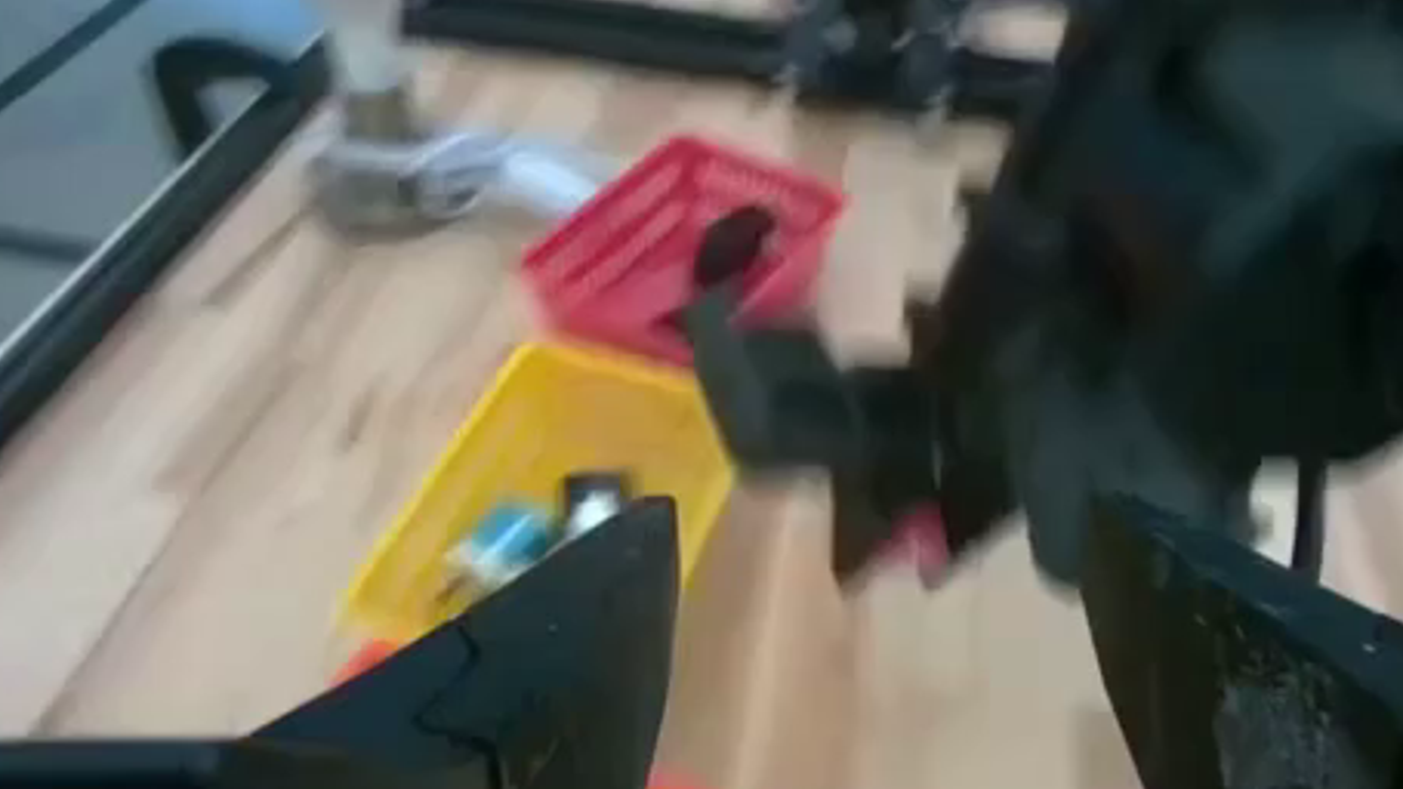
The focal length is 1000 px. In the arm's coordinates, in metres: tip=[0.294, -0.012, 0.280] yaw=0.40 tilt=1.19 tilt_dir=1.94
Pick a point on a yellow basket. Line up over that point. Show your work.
Yellow basket: pixel (584, 411)
Going straight down, the gripper lands: below the image
Gap right in the image ≈ -0.092 m
Gap up in the image ≈ 0.260 m
Image right, in the arm's axes = (cos(yaw), sin(yaw)) = (cos(0.40), sin(0.40)) = (0.921, 0.389)
Image up, in the arm's axes = (-sin(yaw), cos(yaw)) = (-0.389, 0.921)
Move = gap right · image right + gap up · image up = -0.092 · (0.921, 0.389) + 0.260 · (-0.389, 0.921) = (-0.186, 0.204) m
New position = tip + move = (0.294, -0.012) + (-0.186, 0.204) = (0.108, 0.192) m
Distance to move = √((-0.186)² + 0.204²) = 0.276 m
Already lined up (within 0.02 m)? 0.276 ≥ 0.02, so no
